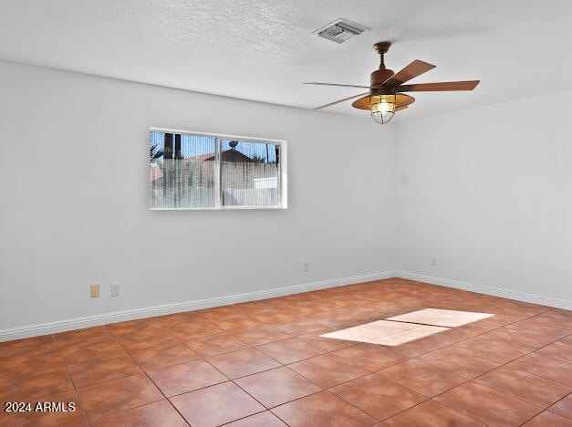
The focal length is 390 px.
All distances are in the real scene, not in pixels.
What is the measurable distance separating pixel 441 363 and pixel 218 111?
130 inches

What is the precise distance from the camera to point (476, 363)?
2826mm

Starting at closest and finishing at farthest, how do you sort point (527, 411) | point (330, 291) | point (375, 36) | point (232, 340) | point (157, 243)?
1. point (527, 411)
2. point (375, 36)
3. point (232, 340)
4. point (157, 243)
5. point (330, 291)

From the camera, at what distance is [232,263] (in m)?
4.49

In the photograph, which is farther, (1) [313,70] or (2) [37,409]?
(1) [313,70]

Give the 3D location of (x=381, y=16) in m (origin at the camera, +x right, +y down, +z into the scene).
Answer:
(0.62, -1.27, 2.53)

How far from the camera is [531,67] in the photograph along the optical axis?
3537mm

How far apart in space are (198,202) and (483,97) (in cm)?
350

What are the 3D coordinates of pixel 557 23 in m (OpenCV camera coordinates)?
(1.84, -1.28, 2.64)

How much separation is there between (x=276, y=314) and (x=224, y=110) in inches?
91.4

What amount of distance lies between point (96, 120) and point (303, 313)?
9.15 ft

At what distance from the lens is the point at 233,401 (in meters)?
2.28

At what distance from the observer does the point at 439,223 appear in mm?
5508

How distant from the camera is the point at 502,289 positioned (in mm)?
4820

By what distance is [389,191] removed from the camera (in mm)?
6004

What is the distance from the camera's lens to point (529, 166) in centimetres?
456

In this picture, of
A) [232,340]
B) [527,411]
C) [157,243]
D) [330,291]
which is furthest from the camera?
[330,291]

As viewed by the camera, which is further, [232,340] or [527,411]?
[232,340]

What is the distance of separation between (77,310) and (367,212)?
3890 mm

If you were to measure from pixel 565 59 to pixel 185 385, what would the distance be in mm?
3954

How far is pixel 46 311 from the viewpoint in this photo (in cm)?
346

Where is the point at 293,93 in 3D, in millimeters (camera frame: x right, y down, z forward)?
(80, -1319, 4297)

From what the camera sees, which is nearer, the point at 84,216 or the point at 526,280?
the point at 84,216
